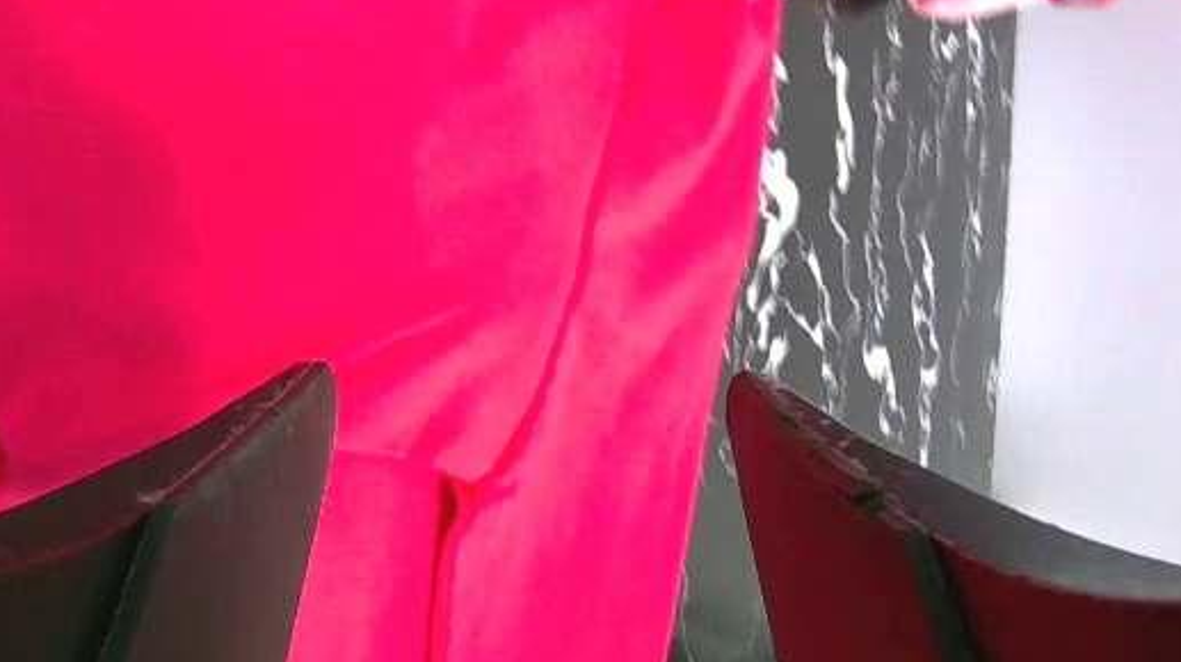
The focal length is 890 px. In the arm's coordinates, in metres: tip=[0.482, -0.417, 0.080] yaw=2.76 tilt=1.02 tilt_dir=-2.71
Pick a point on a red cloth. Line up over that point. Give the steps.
Red cloth: pixel (343, 44)
Spot straight below the gripper: (336, 330)
Gap right in the picture ≈ 0.004 m
Gap up in the picture ≈ 0.058 m
Picture right, in the arm's axes = (cos(yaw), sin(yaw)) = (cos(2.76), sin(2.76)) = (-0.928, 0.372)
Picture up, in the arm's axes = (-sin(yaw), cos(yaw)) = (-0.372, -0.928)
Move = gap right * picture right + gap up * picture up = 0.004 * (-0.928, 0.372) + 0.058 * (-0.372, -0.928) = (-0.025, -0.052) m
Target = tip + move = (0.482, -0.417) + (-0.025, -0.052) = (0.457, -0.469) m
Length of the move = sqrt((-0.025)^2 + (-0.052)^2) = 0.058 m
Lined up already (within 0.02 m)? 0.058 >= 0.02, so no
